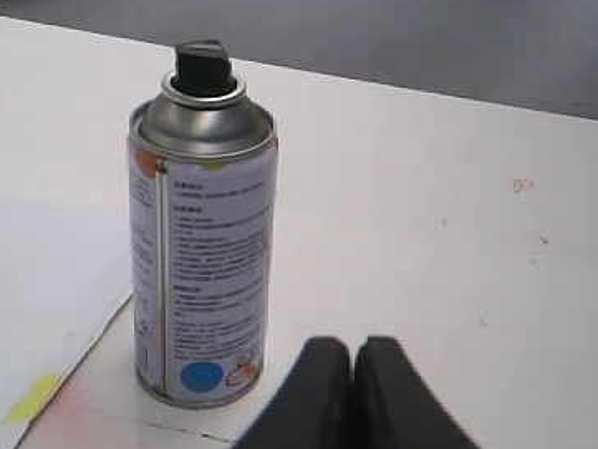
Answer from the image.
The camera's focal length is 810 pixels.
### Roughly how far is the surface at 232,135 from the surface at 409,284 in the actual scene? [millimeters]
191

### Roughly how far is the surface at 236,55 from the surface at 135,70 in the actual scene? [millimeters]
365

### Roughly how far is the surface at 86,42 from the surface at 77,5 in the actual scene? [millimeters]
333

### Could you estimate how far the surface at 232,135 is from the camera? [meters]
0.336

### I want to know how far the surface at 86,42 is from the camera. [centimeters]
76.8

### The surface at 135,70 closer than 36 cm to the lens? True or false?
false

